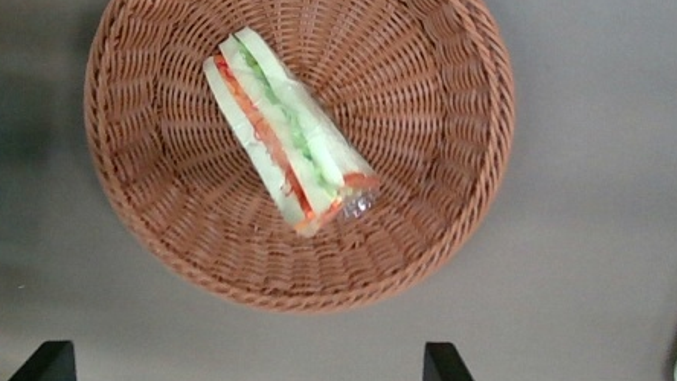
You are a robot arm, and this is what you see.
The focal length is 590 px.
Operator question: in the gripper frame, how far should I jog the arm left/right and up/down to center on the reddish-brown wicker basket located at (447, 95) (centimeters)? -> 12 centimeters to the right, 6 centimeters up.
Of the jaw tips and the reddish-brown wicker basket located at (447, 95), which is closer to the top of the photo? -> The reddish-brown wicker basket located at (447, 95).
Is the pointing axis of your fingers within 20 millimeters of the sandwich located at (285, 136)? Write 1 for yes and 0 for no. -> 0
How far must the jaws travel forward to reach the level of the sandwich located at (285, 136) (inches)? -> 8 inches.
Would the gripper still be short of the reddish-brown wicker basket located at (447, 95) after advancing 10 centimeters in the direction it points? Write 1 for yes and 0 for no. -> 1
